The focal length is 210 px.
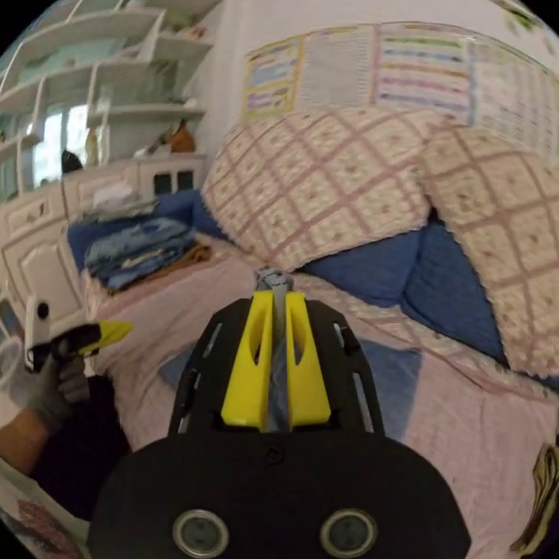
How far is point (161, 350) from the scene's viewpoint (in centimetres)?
52.4

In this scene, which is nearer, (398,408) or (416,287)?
(398,408)

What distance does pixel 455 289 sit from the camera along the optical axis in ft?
1.79

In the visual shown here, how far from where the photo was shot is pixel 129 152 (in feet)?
5.24

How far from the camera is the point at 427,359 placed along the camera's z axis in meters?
0.50

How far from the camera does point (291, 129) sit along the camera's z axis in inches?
35.26

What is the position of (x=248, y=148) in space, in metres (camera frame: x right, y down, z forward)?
(-0.183, -0.753, 1.075)

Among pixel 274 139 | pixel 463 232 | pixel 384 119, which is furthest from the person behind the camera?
pixel 274 139

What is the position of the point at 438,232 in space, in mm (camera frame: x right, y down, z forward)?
(564, -179, 607)

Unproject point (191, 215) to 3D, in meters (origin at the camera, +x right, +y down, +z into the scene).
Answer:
(-0.640, -0.471, 1.421)

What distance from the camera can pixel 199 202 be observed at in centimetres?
132.3

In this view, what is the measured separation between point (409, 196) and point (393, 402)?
0.68 m

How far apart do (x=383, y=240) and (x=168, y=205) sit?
1.37 meters

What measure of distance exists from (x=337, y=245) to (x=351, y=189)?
0.740 feet

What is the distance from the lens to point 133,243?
0.85 meters

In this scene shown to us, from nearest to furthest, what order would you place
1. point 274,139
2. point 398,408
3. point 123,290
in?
point 398,408 < point 123,290 < point 274,139

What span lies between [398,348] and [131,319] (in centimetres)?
90.5

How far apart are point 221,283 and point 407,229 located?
744mm

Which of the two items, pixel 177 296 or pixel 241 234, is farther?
pixel 241 234

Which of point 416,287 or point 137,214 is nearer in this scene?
point 416,287

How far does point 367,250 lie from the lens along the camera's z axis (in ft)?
2.36

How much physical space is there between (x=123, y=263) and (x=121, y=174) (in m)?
1.13

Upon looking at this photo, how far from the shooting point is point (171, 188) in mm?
1725
